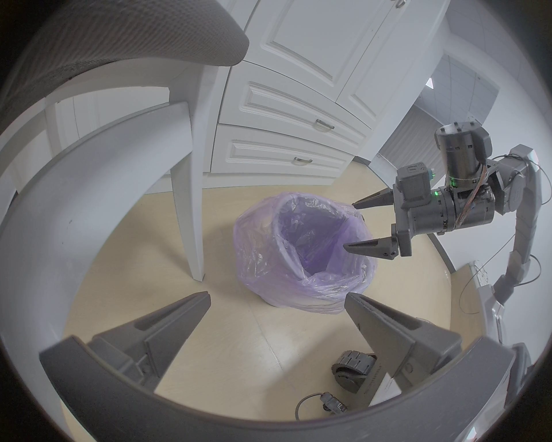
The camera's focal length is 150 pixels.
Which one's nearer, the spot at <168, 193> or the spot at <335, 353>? the spot at <335, 353>
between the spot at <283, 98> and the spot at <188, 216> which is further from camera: the spot at <283, 98>
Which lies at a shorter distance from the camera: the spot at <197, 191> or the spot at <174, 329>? the spot at <174, 329>
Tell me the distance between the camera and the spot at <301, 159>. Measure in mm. 641mm
